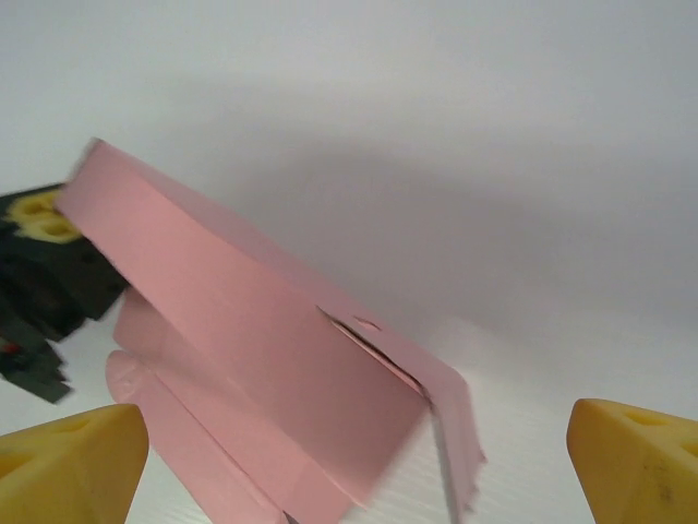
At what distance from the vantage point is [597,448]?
85 millimetres

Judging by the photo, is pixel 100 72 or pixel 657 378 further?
pixel 100 72

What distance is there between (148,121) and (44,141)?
0.130 metres

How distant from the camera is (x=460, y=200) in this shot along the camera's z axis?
29.9 centimetres

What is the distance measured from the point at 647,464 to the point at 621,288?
0.216m

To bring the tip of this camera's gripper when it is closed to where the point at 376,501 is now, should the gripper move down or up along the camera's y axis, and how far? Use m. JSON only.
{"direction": "down", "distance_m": 0.106}

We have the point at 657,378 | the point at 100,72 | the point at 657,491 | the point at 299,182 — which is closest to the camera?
the point at 657,491

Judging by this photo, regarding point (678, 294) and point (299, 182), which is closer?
point (678, 294)

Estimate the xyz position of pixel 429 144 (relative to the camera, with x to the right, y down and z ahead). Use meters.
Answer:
(0.059, -0.088, 0.320)

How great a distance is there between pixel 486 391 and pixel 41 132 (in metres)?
0.500

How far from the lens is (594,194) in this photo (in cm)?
27.6

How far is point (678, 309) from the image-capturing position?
242 mm

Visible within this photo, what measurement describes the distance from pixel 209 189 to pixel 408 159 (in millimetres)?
169

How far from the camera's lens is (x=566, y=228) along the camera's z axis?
274 millimetres

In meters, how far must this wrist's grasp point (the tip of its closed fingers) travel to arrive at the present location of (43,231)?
0.179

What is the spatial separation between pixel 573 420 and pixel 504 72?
0.299 metres

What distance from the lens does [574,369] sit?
0.246 m

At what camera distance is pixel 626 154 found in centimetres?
27.9

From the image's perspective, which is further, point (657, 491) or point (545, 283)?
point (545, 283)

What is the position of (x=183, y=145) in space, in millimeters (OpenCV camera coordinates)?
(-152, -105, 386)

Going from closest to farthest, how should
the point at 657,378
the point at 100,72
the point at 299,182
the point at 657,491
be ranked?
the point at 657,491
the point at 657,378
the point at 299,182
the point at 100,72

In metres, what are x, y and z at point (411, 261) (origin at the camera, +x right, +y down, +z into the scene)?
(0.041, 0.000, 0.294)

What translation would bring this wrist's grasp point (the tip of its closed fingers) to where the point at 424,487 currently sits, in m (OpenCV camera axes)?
(0.042, 0.096, 0.153)

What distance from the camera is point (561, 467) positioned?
232mm

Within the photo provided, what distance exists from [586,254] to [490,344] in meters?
0.083

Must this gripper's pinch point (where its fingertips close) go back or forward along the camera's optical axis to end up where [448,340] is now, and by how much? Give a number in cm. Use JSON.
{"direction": "forward", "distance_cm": 17.7}

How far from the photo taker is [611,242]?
26.4 centimetres
